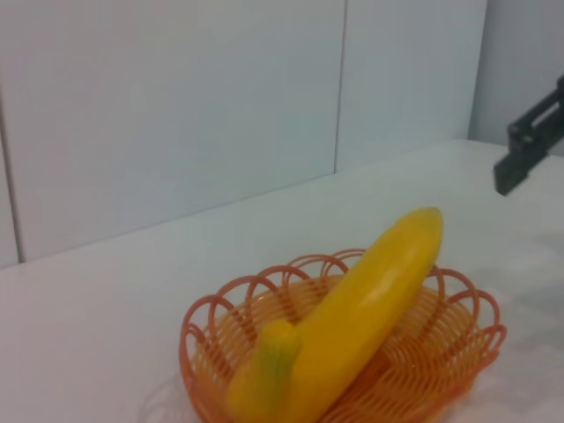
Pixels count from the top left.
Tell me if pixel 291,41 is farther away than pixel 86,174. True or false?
True.
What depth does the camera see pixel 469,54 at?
856 mm.
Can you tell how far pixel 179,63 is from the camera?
466 mm.
